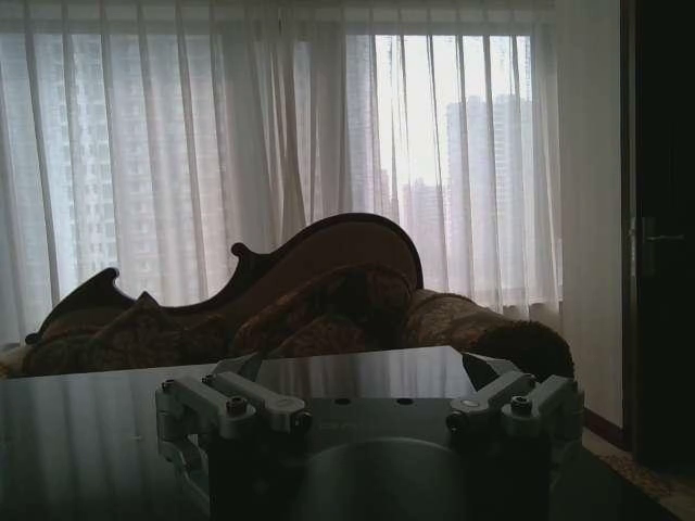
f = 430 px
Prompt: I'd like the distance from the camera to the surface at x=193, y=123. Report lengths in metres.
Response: 2.37 metres

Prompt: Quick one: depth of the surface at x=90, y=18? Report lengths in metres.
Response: 2.27 metres

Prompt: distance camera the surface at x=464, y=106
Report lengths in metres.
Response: 2.55 metres

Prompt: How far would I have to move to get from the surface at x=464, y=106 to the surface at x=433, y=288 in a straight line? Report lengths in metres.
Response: 1.11 metres

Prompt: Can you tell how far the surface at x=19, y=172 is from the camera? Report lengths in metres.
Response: 2.27 metres

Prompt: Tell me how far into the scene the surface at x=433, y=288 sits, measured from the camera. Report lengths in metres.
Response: 2.59 metres

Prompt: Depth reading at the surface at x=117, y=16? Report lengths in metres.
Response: 2.28 metres

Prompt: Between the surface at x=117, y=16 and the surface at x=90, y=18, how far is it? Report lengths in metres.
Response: 0.14 metres

